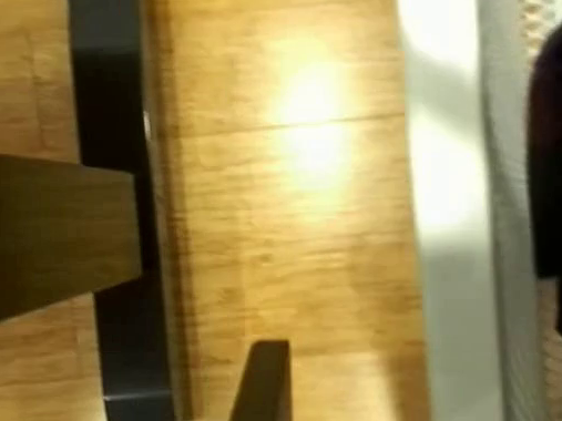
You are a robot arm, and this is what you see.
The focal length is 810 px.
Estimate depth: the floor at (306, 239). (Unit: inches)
34.8 in
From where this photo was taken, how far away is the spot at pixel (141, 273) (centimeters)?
81.2 cm
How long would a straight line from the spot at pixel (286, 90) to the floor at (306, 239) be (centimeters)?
16.1 cm
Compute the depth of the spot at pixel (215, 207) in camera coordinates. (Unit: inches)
35.1 in
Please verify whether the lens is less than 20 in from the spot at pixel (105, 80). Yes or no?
No
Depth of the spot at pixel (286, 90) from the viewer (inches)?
34.8 in
